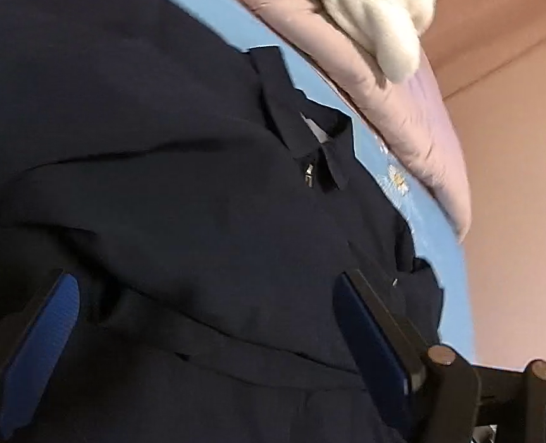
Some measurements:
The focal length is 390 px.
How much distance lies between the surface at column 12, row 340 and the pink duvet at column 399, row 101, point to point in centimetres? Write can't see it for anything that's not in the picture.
It comes to 63.3 centimeters.
